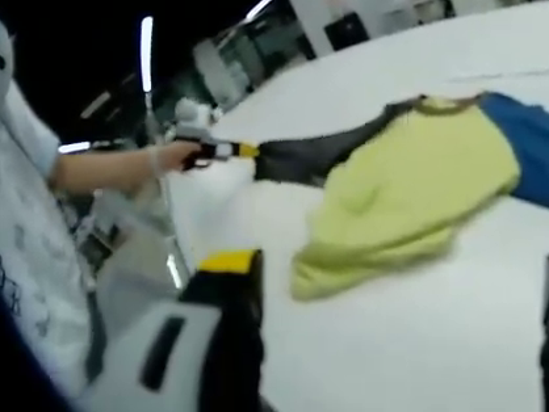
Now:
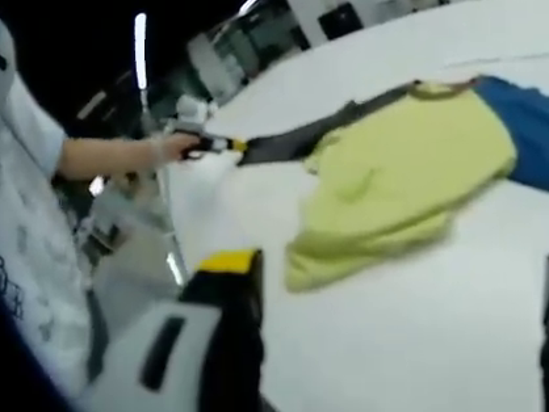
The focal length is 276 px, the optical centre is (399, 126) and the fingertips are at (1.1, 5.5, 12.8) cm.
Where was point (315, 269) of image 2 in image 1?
[321, 279]
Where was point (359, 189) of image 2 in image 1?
[366, 201]
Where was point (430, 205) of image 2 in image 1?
[435, 219]
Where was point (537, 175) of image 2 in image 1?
[540, 191]
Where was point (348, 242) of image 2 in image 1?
[354, 254]
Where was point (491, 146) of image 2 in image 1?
[495, 162]
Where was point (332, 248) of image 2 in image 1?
[339, 260]
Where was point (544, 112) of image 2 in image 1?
[547, 129]
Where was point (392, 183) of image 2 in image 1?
[398, 195]
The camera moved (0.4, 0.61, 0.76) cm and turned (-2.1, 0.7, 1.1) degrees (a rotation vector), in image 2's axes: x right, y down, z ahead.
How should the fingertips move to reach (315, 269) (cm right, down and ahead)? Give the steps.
Same point in image 1: (321, 279)
Lens distortion: too large to triangulate
Depth by eye: about 23.3 cm
Right of the camera: about -8.1 cm
Down from the camera: about 13.8 cm
Offset = (right, down, depth) - fingertips = (-8.1, 13.8, 23.3) - (1.1, 5.5, 12.8) = (-9.2, 8.3, 10.5) cm
Between the fingers? no
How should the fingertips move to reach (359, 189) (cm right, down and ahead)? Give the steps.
Same point in image 1: (366, 201)
Lens distortion: small
Corrected for the turn = (366, 201) rotated by (2.1, -0.7, -1.1) degrees = (364, 191)
Shift in x = 364 - 359 = 5 px, too small to triangulate
Depth by eye: about 28.8 cm
Right of the camera: about -4.3 cm
Down from the camera: about 6.7 cm
Offset = (right, down, depth) - fingertips = (-4.3, 6.7, 28.8) - (1.1, 5.5, 12.8) = (-5.4, 1.2, 16.0) cm
Between the fingers? no
